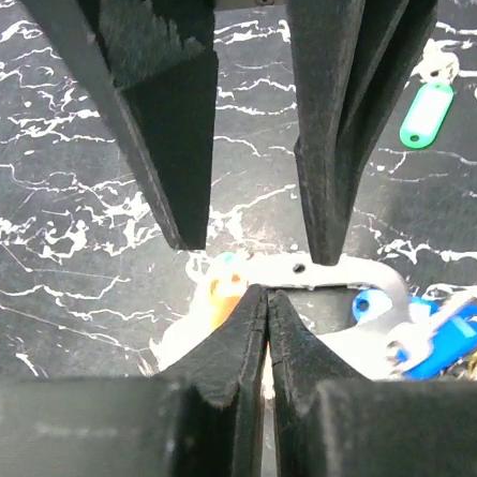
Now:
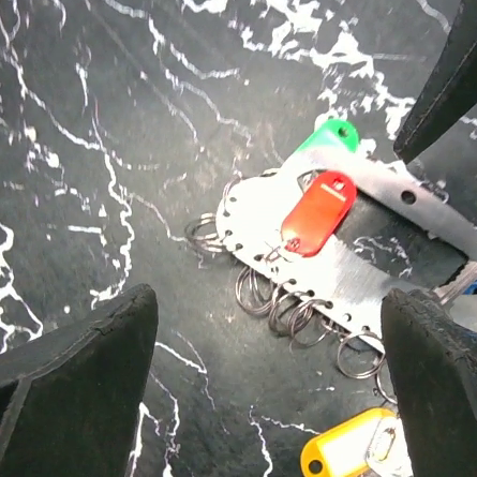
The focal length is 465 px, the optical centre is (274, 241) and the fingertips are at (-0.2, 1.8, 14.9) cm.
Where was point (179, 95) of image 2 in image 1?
[91, 323]
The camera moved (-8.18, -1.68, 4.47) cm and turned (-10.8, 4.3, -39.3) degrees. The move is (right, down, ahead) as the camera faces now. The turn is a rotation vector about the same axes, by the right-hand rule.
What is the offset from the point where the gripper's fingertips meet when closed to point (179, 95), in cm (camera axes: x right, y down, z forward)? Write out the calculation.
In image 1: (91, 323)
Lens distortion: small
Without the rotation = (91, 323) rotated by (10.8, -4.3, 39.3) degrees = (68, 91)
Disparity in x = 68 - 179 = -111 px
Pixels from centre = 68 - 274 = -206 px
Depth = (focal length * move right - pixels from centre * move ahead) / disparity = (465 * (-8.18) - (-206) * 4.47) / (-111) = (-3803.7 - (-920.82)) / (-111) = -2882.88 / (-111) = 26.0 cm
Right of the camera = (x - centre x) * depth / focal length = (179 - 274) * 26.0 / 465 = -5.3 cm
Down from the camera = (y - centre y) * depth / focal length = (95 - 241) * 26.0 / 465 = -8.2 cm
Offset = (right, down, depth) - fingertips = (-5.3, -8.2, 26.0) - (-0.2, 1.8, 14.9) = (-5.1, -10.0, 11.1) cm
If I closed now, would that point be between the fingertips? no
